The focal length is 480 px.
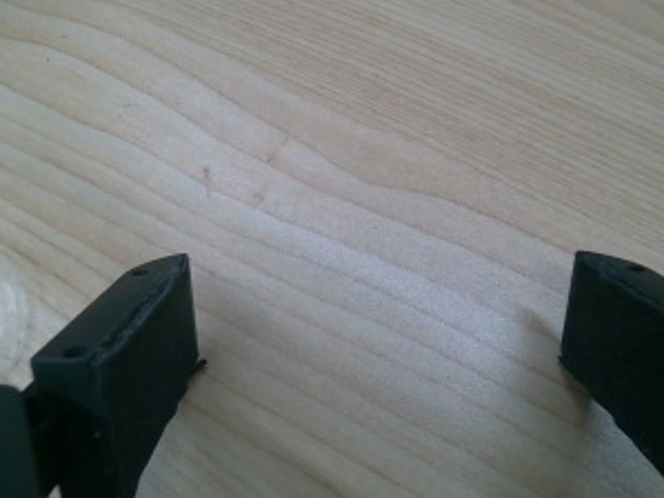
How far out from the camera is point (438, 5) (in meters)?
0.160

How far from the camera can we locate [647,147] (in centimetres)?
13.1

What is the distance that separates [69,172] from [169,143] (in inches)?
1.07

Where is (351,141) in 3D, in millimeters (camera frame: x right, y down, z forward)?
(6, -30, 133)

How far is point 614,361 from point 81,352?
80 millimetres

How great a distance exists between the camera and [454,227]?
120mm

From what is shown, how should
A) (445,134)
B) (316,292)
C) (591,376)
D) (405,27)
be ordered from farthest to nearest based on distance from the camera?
(405,27) > (445,134) > (316,292) > (591,376)

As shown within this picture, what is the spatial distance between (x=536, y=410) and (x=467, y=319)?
0.023 metres

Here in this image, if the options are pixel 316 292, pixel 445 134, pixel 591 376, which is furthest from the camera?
pixel 445 134

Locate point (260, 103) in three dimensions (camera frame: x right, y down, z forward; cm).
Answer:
(-2.1, -4.2, 14.0)

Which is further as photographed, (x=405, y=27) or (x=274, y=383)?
(x=405, y=27)

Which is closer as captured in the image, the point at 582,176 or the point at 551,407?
the point at 551,407

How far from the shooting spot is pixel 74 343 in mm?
63

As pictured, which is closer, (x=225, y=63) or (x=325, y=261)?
(x=325, y=261)

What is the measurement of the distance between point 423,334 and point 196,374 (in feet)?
0.164

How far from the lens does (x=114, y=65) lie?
14.8cm

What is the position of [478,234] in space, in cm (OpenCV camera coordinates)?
(3.6, -0.4, 11.9)

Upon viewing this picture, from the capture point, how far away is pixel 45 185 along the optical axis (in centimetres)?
12.7

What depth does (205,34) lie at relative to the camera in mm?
154

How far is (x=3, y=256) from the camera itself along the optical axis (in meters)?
0.117

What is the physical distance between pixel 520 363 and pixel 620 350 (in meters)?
0.029

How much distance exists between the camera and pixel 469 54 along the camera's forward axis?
0.149 meters
